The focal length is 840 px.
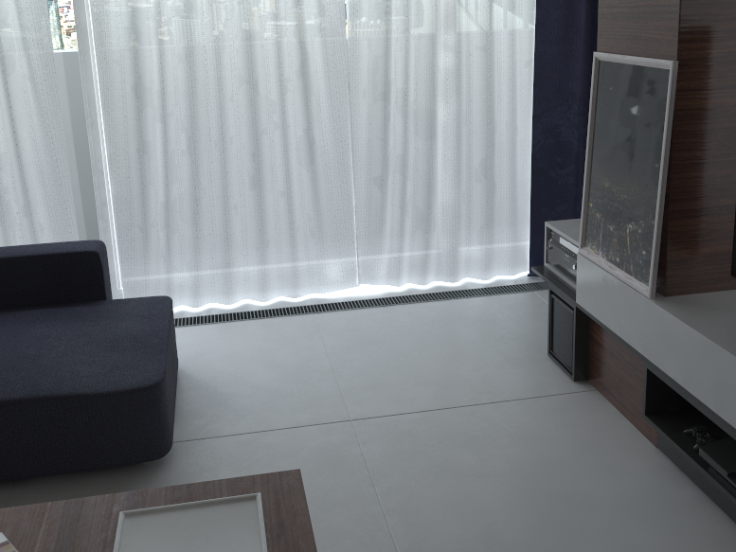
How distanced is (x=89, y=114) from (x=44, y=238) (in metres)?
0.61

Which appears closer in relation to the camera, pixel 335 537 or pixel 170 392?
pixel 335 537

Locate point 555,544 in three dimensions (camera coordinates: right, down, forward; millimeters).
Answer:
(491, 700, 2258)

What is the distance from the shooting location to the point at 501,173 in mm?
4131

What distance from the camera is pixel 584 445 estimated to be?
272cm

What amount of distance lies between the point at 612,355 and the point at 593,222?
1.52ft

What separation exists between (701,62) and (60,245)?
7.93 ft

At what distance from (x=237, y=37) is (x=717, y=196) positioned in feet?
7.20

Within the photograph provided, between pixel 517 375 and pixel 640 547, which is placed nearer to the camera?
pixel 640 547

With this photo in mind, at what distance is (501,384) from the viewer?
3147mm

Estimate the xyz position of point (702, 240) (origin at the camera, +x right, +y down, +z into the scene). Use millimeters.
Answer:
(995, -105, 2495)

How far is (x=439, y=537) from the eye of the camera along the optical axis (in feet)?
7.56

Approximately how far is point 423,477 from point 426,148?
1.85m

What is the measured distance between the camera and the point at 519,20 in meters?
3.92

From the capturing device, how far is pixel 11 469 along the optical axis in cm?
256

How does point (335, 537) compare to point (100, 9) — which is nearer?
point (335, 537)

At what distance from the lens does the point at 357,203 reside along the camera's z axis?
4011 mm

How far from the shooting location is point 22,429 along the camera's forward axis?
2.53 m

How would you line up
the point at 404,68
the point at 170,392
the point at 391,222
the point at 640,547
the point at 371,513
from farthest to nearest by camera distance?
1. the point at 391,222
2. the point at 404,68
3. the point at 170,392
4. the point at 371,513
5. the point at 640,547

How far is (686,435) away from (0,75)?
3054 mm

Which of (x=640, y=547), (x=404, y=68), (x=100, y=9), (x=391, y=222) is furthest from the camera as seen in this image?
(x=391, y=222)

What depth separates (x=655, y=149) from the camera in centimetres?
244

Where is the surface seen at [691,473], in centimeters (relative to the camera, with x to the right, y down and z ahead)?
(94, 57, 250)
